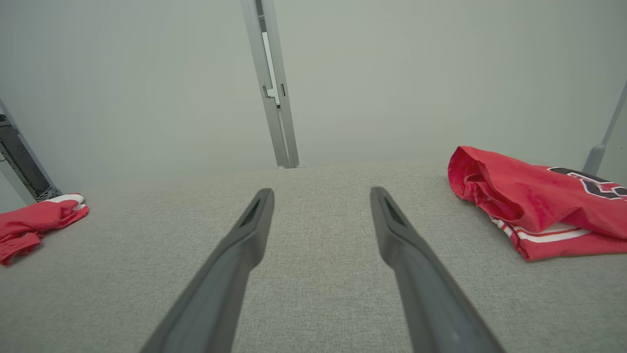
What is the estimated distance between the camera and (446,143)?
0.746 m

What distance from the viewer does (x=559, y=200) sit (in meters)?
0.250

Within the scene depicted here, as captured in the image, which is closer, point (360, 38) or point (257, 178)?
point (257, 178)

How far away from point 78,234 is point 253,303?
0.350 meters

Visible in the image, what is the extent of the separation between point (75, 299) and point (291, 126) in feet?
2.044

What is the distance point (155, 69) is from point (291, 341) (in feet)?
2.745

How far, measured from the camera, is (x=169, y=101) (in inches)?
30.16

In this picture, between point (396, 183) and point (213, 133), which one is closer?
point (396, 183)

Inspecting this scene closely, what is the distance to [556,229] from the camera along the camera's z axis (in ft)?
0.832

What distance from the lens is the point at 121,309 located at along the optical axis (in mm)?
241

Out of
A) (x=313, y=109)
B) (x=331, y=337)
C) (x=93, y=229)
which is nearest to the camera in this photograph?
(x=331, y=337)

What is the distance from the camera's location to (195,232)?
0.332 meters

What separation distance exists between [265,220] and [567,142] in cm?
101.0

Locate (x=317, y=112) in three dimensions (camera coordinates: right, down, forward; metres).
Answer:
(0.015, -0.193, 0.739)

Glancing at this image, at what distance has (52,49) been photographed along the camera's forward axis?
0.716 metres

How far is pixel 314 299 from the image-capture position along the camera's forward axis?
22.6cm

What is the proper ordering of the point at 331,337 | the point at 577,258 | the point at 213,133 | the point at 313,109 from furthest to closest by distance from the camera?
the point at 213,133
the point at 313,109
the point at 577,258
the point at 331,337

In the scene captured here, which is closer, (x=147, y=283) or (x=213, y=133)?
(x=147, y=283)

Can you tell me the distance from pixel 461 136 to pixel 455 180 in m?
0.456

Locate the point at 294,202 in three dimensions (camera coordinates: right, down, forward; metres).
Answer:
(-0.028, 0.041, 0.368)

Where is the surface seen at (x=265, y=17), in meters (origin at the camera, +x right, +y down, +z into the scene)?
(-0.126, -0.421, 0.641)

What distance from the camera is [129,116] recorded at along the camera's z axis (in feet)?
2.628

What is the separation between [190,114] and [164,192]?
402 mm
